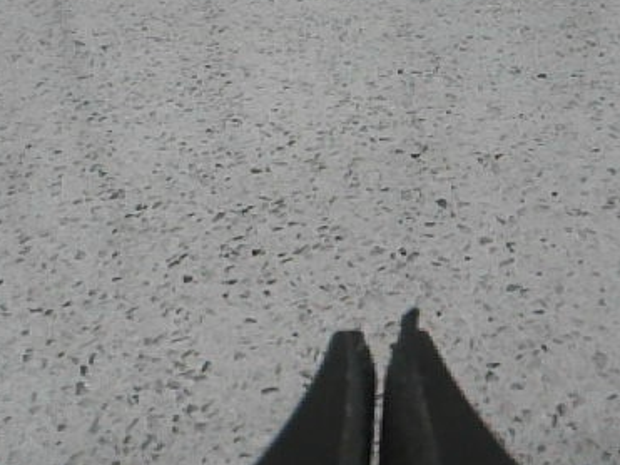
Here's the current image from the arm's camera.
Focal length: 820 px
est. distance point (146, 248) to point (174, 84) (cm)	8.3
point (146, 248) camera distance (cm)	21.4
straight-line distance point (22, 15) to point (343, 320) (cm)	22.0
